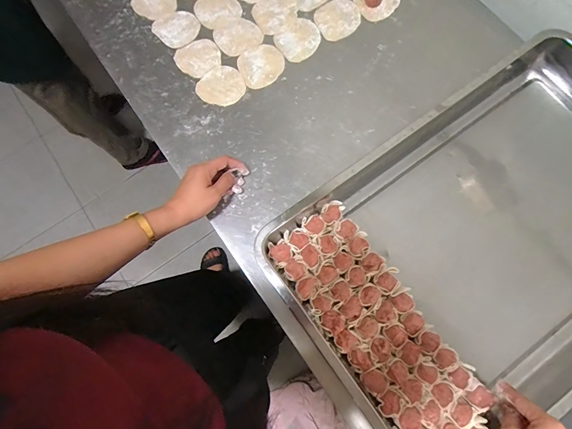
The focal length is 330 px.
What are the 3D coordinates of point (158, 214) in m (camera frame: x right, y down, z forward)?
(-0.171, 0.000, 0.445)

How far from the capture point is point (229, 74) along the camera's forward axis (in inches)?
22.19

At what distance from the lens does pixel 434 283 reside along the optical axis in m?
0.475

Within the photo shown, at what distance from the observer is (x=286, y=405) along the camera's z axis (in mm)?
1130

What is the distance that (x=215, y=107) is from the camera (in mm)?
552

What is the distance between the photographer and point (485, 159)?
52.6 cm

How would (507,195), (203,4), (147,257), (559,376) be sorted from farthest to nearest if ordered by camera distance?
(147,257) > (203,4) > (507,195) > (559,376)

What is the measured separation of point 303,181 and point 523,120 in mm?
368

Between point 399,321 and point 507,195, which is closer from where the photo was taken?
point 399,321

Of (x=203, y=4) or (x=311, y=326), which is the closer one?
(x=311, y=326)

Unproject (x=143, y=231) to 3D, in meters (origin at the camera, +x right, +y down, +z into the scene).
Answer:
(-0.181, 0.021, 0.423)

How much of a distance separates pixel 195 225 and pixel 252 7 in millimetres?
837

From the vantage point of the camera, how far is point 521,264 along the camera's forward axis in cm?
48.3

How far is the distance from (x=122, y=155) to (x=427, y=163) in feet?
3.847

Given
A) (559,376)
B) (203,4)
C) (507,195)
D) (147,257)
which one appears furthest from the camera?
(147,257)

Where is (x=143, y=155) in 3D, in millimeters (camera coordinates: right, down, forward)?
(-575, -238, 1342)

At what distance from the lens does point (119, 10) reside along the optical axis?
0.592m

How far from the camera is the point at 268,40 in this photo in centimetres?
57.8

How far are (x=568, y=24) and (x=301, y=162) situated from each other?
1.559 ft

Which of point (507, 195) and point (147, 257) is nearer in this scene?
point (507, 195)

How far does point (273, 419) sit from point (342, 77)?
1092 millimetres

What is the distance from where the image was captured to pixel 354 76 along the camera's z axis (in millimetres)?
563

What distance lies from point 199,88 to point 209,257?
31.33 inches
